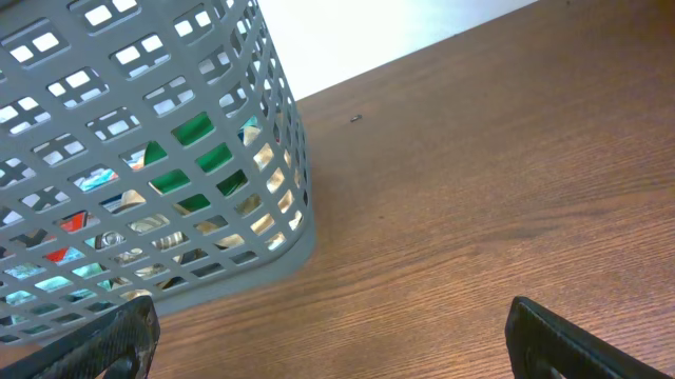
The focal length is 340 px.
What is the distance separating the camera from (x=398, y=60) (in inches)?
22.75

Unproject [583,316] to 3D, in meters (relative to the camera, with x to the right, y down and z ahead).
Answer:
(0.153, 0.079, 0.207)

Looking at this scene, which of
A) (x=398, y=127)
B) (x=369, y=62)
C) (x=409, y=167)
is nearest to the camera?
(x=409, y=167)

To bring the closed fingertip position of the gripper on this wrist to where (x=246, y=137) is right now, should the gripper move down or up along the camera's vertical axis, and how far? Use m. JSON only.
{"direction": "up", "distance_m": 0.069}

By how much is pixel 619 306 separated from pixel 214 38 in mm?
284

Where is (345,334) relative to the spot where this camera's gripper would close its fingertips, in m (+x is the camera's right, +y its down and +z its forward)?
(0.008, 0.075, 0.161)

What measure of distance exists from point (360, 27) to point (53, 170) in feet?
1.571

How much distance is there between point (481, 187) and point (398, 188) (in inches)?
3.12

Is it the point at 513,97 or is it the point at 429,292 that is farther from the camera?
the point at 513,97

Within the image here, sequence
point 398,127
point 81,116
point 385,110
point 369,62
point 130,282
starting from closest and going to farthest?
point 81,116, point 130,282, point 398,127, point 385,110, point 369,62

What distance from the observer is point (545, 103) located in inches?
14.21

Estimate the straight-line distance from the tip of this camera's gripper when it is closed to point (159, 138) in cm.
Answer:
15.5

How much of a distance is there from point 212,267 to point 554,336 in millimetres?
284

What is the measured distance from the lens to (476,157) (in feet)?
1.119

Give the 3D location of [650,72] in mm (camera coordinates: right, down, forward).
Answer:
(315, -116, 338)

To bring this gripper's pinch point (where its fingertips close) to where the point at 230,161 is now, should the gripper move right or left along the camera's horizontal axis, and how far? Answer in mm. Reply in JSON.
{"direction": "left", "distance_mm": 67}

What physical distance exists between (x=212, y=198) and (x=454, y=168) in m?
0.231

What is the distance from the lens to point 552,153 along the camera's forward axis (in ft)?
1.015

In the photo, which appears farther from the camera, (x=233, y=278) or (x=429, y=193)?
(x=429, y=193)

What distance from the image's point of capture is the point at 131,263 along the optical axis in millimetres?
270

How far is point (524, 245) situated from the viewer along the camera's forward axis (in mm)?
254

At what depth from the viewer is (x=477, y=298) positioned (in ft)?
0.784

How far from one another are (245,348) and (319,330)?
0.214 feet

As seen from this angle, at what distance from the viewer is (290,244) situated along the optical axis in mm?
299

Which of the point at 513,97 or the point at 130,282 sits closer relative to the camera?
the point at 130,282

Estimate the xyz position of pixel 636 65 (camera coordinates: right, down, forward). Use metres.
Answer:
(0.314, -0.128, 0.353)

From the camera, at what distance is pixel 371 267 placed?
0.953 ft
